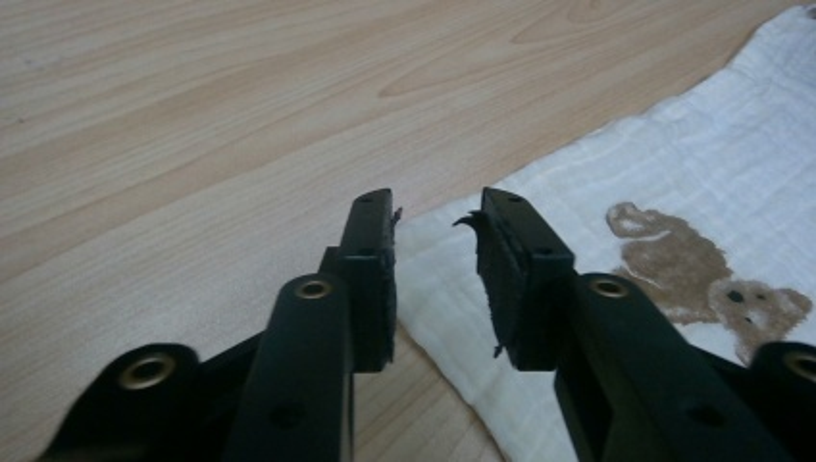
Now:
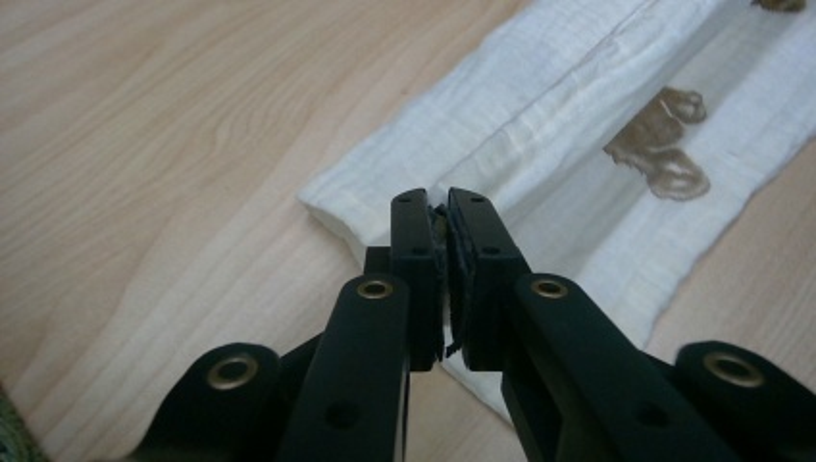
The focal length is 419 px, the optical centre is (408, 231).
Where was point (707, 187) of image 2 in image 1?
out of view
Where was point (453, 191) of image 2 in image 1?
moved
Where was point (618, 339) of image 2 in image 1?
on the gripper
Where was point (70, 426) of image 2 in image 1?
out of view
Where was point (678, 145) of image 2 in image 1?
out of view
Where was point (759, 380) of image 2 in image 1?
on the gripper
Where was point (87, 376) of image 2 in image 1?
out of view
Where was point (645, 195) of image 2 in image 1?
out of view
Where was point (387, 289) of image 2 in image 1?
on the gripper
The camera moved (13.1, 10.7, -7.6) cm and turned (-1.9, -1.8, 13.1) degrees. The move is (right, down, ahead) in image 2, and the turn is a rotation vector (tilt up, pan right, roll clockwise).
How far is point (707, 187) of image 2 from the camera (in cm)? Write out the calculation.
In image 1: out of view, so can't triangulate
Depth by eye ~ 18.3 cm
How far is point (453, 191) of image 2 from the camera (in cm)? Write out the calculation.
In image 1: it moved, so can't triangulate
Depth by eye ~ 11.2 cm
